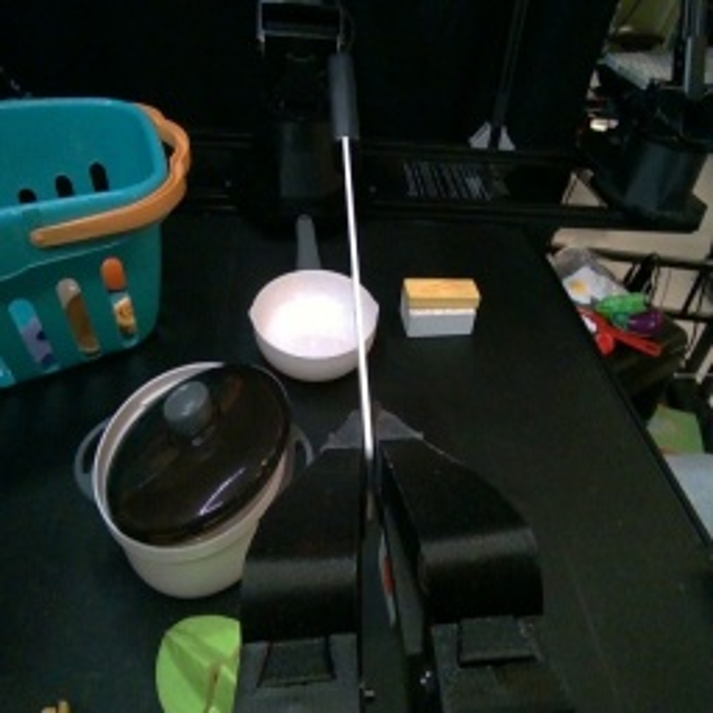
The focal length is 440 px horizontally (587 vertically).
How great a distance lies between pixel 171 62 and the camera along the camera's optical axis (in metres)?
0.51

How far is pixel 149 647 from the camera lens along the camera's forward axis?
21.3 centimetres

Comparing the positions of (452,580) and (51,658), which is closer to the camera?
(452,580)

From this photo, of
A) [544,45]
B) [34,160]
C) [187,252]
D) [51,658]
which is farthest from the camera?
[544,45]

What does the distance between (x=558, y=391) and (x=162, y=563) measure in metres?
0.28

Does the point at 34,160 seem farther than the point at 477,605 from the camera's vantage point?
Yes

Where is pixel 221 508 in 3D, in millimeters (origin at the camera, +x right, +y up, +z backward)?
(-63, -52, -201)

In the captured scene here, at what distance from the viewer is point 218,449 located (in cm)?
21.7

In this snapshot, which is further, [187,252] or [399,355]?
[187,252]

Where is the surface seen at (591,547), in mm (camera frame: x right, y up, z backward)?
(138, -83, -256)

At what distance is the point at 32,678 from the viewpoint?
0.660 feet

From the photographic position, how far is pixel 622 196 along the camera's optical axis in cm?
45.3

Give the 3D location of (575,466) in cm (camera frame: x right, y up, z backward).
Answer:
(14.5, -5.4, -29.0)

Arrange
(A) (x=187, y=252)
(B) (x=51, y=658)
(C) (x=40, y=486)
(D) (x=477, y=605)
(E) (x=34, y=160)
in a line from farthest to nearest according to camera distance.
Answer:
(A) (x=187, y=252)
(E) (x=34, y=160)
(C) (x=40, y=486)
(B) (x=51, y=658)
(D) (x=477, y=605)

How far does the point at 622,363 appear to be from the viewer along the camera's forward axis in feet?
1.50

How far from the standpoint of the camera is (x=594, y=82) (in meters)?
0.54

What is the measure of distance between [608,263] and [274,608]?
617 mm

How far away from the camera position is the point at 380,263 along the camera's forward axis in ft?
1.35

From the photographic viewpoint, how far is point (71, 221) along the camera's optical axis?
0.24 metres

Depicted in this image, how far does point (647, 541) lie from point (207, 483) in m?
0.25

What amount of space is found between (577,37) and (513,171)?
13.2 centimetres

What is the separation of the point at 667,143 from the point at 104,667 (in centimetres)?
55.4
